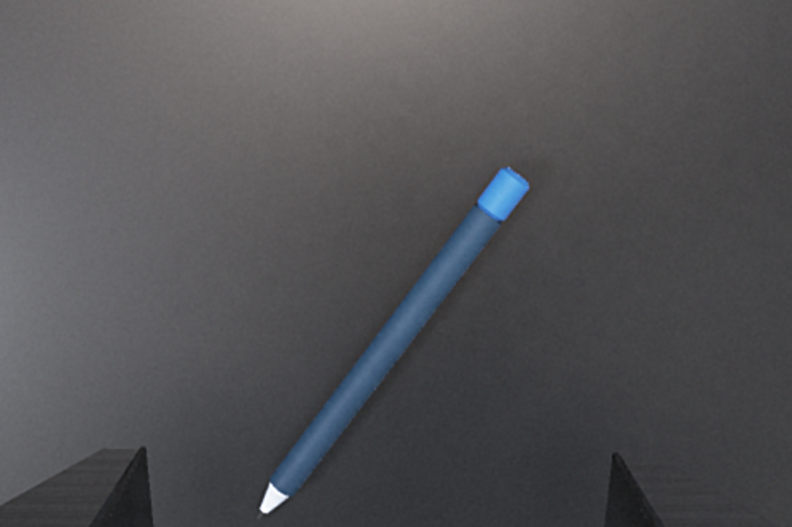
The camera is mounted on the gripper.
Which of the pen at <396, 335> and point <365, 16> is closer to the fingertips of the robot arm?
the pen at <396, 335>
Vertically, in the tool's frame, how far is it from the tool tip's line to point <214, 293>?
4 mm up
Say whether the arm needs to shift left or right to align with point <214, 293>.
left
